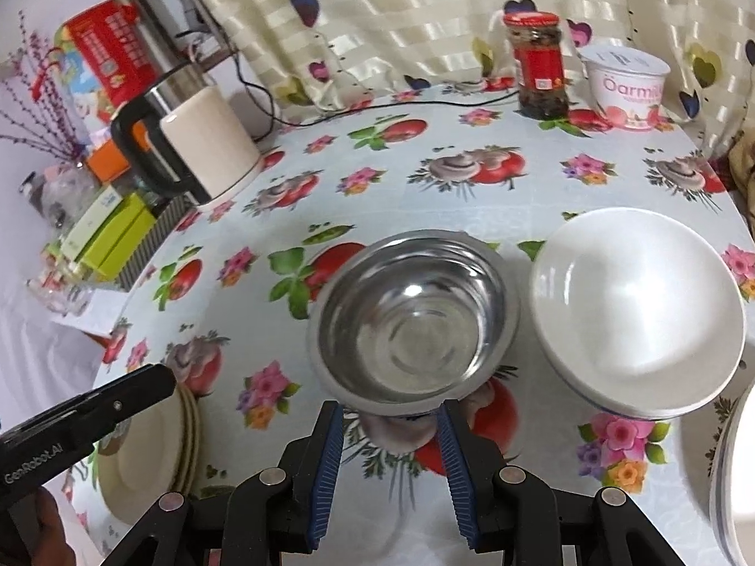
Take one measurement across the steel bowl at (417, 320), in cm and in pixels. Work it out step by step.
Real size: about 12.5 cm
Edges: (312, 363), (513, 282)
Size in pixels = sqrt((513 - 312)^2 + (363 - 282)^2) = 217 px
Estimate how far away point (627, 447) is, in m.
0.146
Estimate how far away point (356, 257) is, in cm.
23.6
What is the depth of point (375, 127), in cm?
44.4
